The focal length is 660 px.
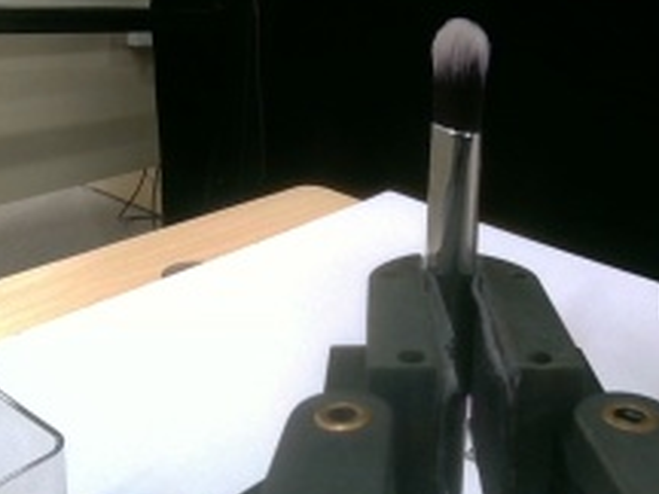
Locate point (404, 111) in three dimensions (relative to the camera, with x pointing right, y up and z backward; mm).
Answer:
(163, 291, -1423)

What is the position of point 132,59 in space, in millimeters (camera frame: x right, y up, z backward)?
(-511, 491, -1800)

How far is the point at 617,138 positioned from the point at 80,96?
1.28 metres

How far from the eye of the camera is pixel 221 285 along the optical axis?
47.3 centimetres

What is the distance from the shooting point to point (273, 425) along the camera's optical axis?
342 mm

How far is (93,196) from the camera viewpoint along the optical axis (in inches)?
83.77

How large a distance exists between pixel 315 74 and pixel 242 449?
51.83 inches

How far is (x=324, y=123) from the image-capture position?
156.1 centimetres

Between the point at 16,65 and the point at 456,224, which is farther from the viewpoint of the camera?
the point at 16,65

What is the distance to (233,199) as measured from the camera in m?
1.64

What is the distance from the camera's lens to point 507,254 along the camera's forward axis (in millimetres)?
572

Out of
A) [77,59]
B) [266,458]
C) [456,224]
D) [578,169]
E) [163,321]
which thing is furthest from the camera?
[77,59]

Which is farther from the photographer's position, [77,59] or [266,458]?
[77,59]

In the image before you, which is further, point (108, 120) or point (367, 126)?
point (108, 120)

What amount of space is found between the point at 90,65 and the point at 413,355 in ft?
5.88

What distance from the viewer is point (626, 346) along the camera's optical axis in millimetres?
447

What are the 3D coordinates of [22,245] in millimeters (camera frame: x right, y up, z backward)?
(-831, 3, -1879)

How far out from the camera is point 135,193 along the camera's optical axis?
2121 millimetres

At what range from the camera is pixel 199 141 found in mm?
1510

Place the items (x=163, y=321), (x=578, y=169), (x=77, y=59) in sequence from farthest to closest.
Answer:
(x=77, y=59)
(x=578, y=169)
(x=163, y=321)

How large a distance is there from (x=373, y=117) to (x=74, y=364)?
46.48 inches

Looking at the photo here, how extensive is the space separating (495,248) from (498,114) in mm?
769

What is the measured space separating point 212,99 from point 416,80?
450mm
